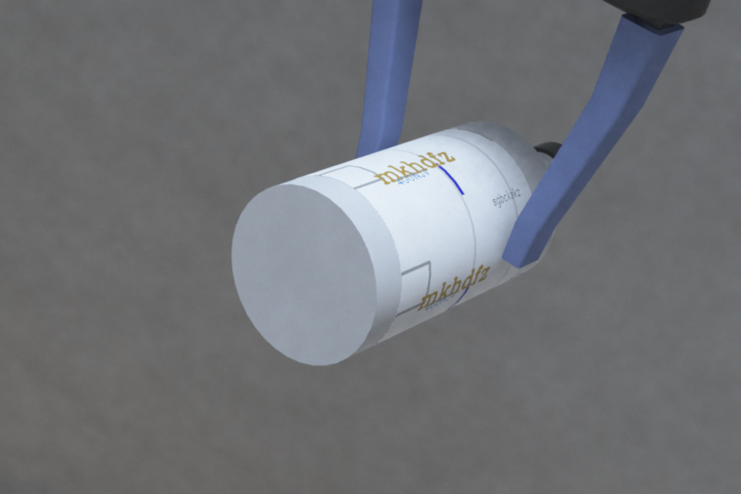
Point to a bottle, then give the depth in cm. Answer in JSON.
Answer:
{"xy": [384, 239], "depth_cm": 55.9}

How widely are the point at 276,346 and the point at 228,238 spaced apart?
0.583 meters

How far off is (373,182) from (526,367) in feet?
1.909

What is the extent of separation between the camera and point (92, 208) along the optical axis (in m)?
1.214

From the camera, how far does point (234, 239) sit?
1.936 feet

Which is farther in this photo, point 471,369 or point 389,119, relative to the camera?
point 471,369

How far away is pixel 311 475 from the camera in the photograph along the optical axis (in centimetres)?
140.4

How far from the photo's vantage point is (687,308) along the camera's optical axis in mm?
1012

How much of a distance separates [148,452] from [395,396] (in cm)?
36.1

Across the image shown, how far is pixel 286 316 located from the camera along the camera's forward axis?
0.583 m

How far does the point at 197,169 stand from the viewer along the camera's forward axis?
111.7cm

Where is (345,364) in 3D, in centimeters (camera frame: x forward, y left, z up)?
(123.6, 2.0, -9.3)

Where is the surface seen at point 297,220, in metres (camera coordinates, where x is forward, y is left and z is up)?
(0.568, 0.026, 0.010)

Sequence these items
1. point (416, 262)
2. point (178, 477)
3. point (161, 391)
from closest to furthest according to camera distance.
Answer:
point (416, 262) < point (161, 391) < point (178, 477)

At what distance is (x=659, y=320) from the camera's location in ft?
3.389

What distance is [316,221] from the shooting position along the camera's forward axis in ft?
1.846

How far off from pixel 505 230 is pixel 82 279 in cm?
74.7

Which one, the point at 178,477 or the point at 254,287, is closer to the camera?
the point at 254,287
